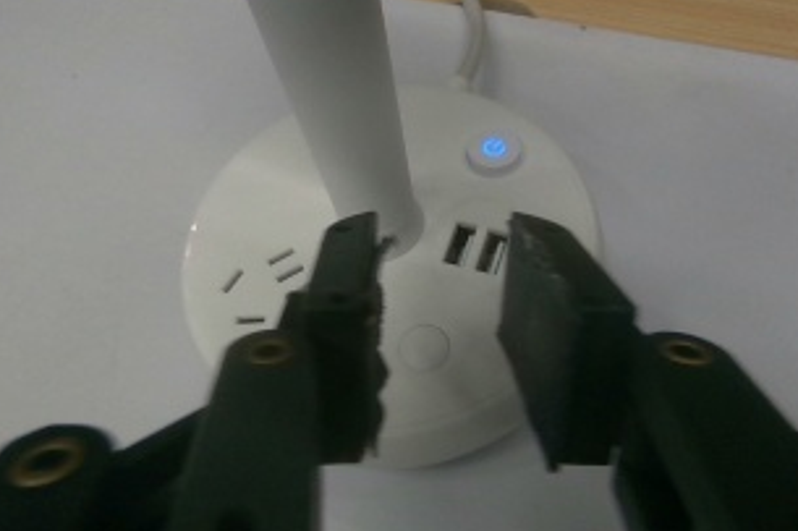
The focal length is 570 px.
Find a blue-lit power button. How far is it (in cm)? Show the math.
Location: (495, 147)
Endpoints: (467, 153), (521, 153)
Size in the image = 521 - 467 = 54 px
Physical size ≈ 1.5 cm
Distance = focal length × physical size / size in the image = 570 × 1.5 / 54 = 15.8 cm
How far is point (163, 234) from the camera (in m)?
0.205
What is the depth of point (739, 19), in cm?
25.3
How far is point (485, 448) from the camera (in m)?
0.148
